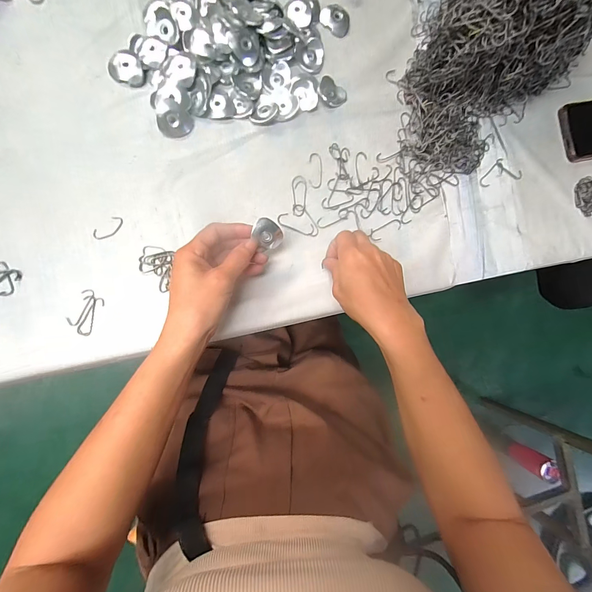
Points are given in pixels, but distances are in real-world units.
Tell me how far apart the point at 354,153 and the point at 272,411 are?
337mm

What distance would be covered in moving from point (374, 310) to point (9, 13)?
47.7cm

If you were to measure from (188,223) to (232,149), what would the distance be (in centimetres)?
9.9

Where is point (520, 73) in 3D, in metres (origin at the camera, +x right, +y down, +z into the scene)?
(0.265, -0.263, 0.358)

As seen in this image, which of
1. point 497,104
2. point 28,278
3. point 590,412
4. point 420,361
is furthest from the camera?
point 590,412

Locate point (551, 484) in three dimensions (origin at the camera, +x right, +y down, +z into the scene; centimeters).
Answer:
(92.0, 68.1, 109.5)

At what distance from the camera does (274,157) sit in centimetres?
35.7

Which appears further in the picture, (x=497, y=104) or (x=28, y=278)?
(x=497, y=104)

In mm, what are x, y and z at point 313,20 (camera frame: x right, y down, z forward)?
(21, -332, 366)

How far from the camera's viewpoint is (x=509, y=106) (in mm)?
408

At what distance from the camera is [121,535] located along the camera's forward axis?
25.3 centimetres

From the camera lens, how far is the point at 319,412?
415 millimetres

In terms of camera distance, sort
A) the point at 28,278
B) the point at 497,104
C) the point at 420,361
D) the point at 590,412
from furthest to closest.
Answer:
1. the point at 590,412
2. the point at 497,104
3. the point at 28,278
4. the point at 420,361

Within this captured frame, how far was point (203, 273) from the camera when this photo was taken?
267mm

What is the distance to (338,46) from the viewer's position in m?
0.375

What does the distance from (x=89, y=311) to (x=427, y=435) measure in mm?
360

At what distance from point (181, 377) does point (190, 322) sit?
50mm

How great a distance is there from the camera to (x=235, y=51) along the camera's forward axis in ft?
1.087

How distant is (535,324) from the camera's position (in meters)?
1.418

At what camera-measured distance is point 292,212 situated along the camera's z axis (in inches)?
14.22

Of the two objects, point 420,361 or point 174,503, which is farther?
point 174,503

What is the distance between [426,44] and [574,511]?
1368 millimetres
